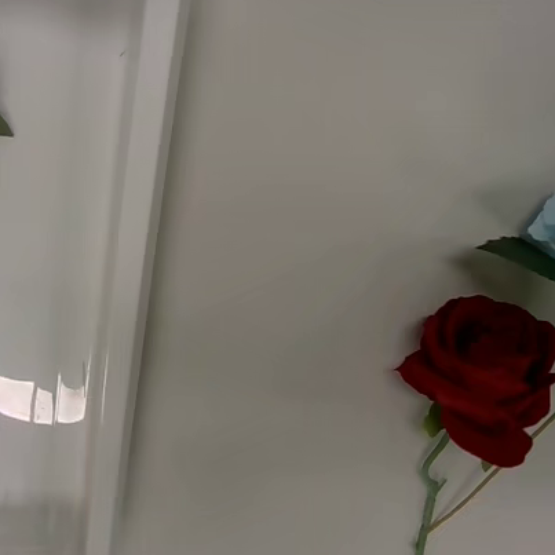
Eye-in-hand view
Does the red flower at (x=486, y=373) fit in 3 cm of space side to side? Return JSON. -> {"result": false}
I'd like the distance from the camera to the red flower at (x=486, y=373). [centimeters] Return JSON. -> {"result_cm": 27.6}
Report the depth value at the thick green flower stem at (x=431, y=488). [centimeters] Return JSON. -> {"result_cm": 38.0}
